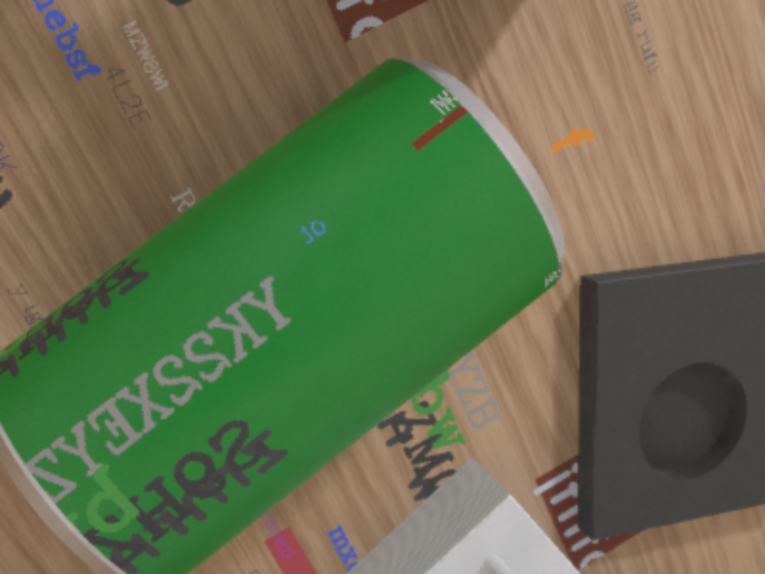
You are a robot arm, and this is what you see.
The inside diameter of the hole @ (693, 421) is 4 cm.
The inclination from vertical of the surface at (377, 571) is 0 deg.
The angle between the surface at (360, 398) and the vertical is 63 deg.
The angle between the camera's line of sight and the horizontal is 68 deg.
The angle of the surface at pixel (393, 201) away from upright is 64 deg.
